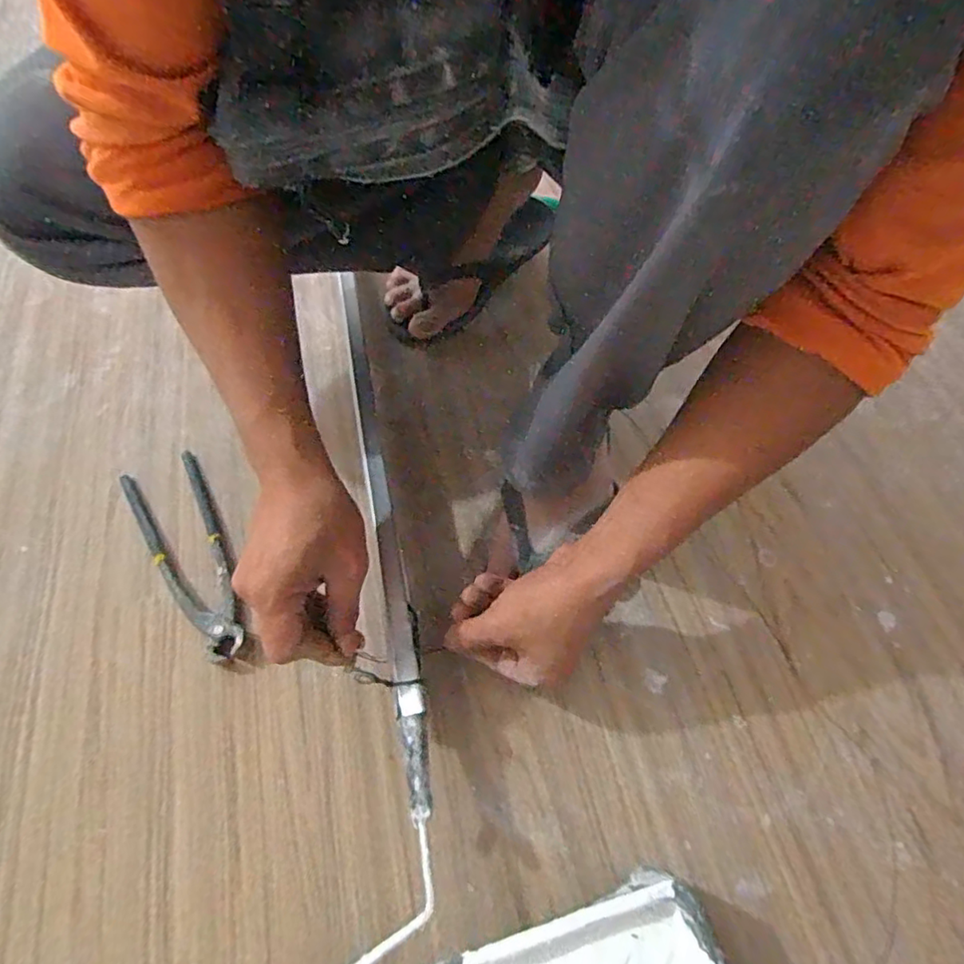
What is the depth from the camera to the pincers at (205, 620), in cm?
53.0
